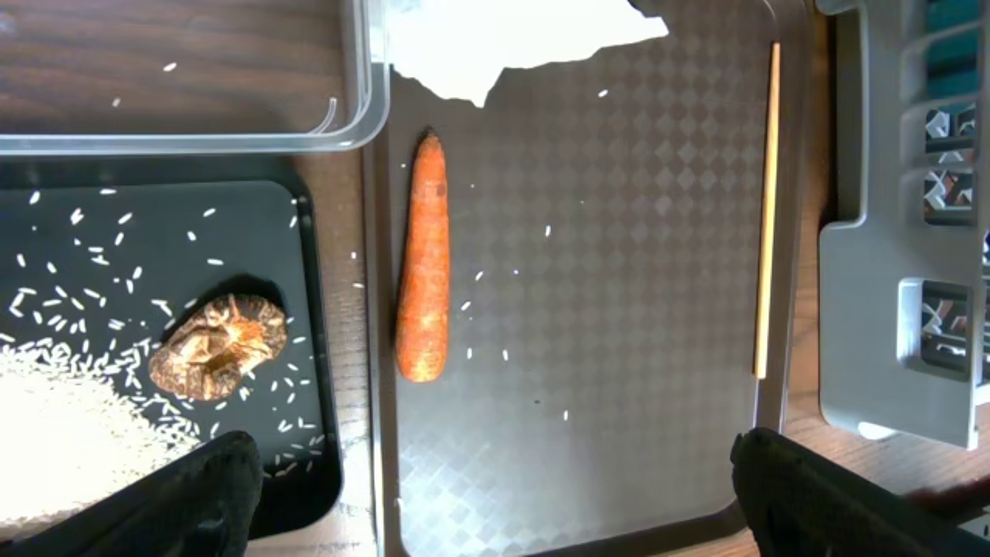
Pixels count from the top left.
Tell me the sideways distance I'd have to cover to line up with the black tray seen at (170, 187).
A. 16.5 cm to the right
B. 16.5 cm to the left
B.

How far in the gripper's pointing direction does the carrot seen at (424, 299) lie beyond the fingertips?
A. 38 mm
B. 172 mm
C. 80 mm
B.

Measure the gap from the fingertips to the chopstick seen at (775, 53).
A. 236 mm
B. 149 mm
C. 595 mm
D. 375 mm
D.

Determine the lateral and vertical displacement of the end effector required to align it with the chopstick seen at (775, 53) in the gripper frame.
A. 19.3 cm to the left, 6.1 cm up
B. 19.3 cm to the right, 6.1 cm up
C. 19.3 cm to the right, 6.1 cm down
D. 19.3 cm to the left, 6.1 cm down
B.

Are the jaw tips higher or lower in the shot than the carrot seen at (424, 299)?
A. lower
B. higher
A.

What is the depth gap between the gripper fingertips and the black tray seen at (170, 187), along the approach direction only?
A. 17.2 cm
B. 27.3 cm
A.

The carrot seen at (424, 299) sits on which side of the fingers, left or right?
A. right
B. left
B.

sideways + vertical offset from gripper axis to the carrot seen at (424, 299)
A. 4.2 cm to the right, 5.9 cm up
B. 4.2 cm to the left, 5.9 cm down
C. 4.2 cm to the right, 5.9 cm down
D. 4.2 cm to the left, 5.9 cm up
B.

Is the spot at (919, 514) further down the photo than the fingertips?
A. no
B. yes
B.

